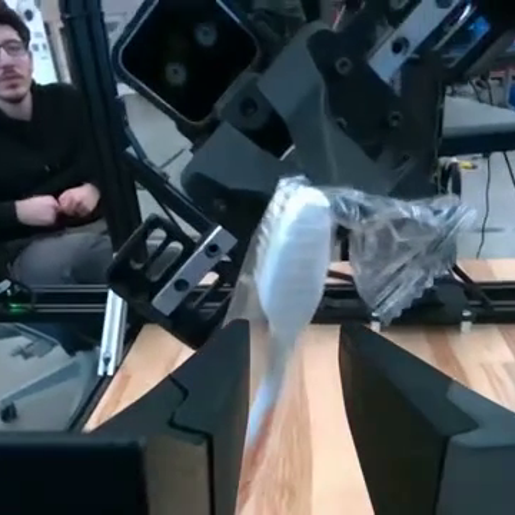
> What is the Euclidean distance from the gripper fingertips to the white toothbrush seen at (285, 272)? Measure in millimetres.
17 millimetres
